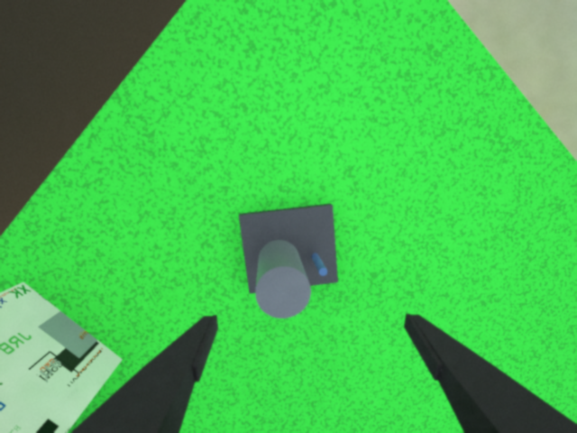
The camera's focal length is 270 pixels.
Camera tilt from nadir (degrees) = 11°
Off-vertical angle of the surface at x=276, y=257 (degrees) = 0°
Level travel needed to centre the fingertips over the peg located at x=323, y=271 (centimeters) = 2cm
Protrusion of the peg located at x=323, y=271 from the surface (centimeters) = 3cm
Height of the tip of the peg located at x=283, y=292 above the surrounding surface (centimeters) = 6cm
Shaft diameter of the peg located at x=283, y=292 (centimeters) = 3cm
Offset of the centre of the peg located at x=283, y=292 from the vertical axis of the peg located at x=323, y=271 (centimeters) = 3cm
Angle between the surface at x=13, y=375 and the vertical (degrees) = 0°
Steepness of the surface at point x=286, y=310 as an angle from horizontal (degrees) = 0°
